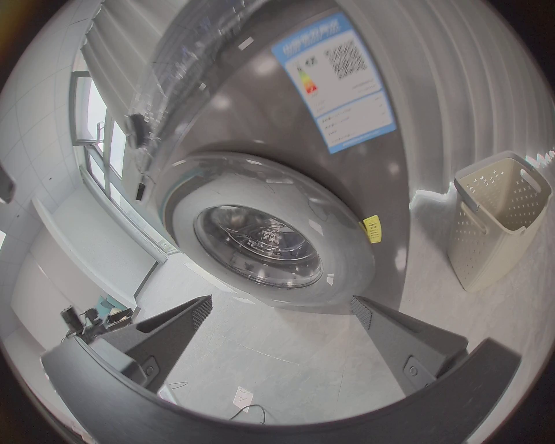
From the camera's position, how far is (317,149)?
137 mm

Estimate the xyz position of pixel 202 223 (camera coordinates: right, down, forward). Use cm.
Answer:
(-17.7, 0.5, 32.8)

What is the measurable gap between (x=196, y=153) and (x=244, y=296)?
0.920 m

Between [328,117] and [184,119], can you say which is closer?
[328,117]

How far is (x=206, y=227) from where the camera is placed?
34.9 cm

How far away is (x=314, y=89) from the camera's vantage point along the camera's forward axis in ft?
0.320

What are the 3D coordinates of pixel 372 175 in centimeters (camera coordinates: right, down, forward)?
(9.8, -4.8, 13.6)

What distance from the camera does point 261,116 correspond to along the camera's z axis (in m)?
0.127

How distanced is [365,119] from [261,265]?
44.1 centimetres

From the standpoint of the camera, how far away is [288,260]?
45.6cm

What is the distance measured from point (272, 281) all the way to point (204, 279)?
1.207m

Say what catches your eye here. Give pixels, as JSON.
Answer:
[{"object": "cable", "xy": [258, 405]}]

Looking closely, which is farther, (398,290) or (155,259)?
(155,259)

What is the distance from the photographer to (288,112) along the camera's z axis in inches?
4.65

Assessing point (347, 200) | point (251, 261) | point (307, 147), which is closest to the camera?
point (307, 147)

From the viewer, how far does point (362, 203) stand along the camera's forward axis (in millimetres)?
164

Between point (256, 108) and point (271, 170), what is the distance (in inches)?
2.72

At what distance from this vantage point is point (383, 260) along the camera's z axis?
221 mm
